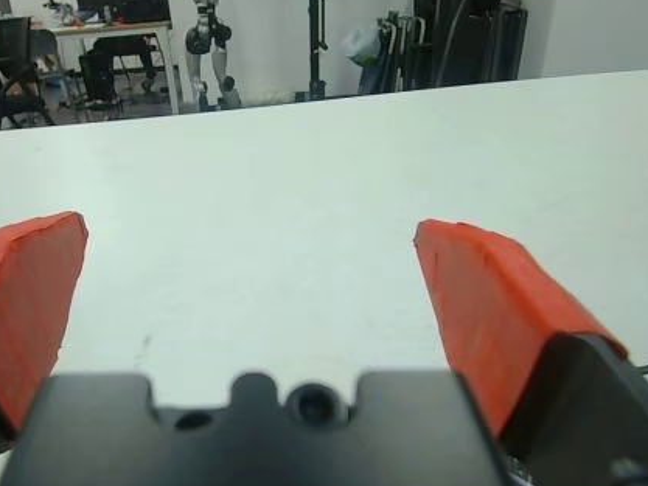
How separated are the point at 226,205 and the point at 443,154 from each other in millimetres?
216

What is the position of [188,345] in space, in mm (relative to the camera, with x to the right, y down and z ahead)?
(-64, 49, 214)

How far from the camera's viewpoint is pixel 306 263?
0.930 ft

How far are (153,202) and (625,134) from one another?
0.453 meters

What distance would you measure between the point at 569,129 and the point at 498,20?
4.914 feet

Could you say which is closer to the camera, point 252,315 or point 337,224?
point 252,315

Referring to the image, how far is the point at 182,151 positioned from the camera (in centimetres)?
48.9

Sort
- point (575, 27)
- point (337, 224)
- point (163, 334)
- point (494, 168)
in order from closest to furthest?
point (163, 334) < point (337, 224) < point (494, 168) < point (575, 27)

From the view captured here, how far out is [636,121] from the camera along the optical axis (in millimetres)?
540

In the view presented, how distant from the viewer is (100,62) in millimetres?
3446

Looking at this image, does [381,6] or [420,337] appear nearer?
[420,337]

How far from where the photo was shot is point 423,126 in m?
0.548

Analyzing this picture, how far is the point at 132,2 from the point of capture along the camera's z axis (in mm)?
3198

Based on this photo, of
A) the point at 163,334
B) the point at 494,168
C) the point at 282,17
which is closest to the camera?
the point at 163,334

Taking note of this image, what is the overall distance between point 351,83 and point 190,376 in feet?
10.102

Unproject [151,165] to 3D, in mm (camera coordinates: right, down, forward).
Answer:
(-171, -78, 452)

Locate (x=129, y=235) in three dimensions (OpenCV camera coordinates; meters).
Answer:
(-0.138, -0.006, 0.319)

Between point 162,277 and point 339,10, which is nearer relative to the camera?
point 162,277

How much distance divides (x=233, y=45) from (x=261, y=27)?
0.661 feet

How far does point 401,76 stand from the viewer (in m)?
2.697

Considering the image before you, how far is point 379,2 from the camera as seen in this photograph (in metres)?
2.886

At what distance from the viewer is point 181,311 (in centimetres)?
23.9

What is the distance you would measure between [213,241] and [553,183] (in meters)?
0.265
